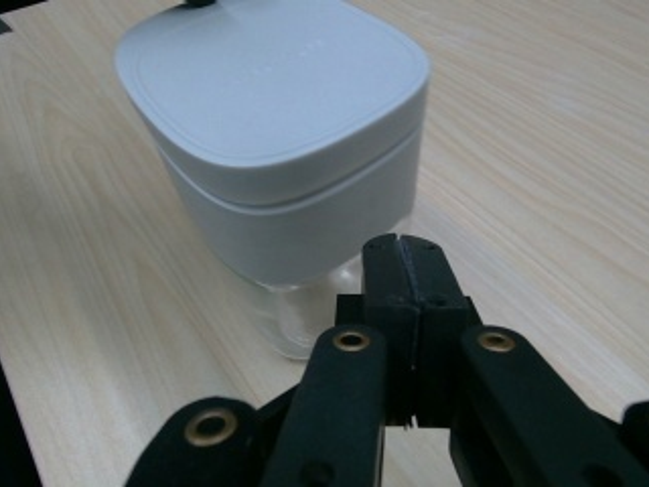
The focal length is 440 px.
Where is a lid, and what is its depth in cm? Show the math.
Location: (276, 86)
Edges: (134, 102), (422, 102)
Size in the image = 422 - 134 = 288 px
Physical size ≈ 7.5 cm
Depth = focal length * physical size / size in the image = 440 * 7.5 / 288 = 11.5 cm
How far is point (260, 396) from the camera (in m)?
0.181
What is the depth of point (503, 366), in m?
0.067
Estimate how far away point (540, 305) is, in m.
0.205
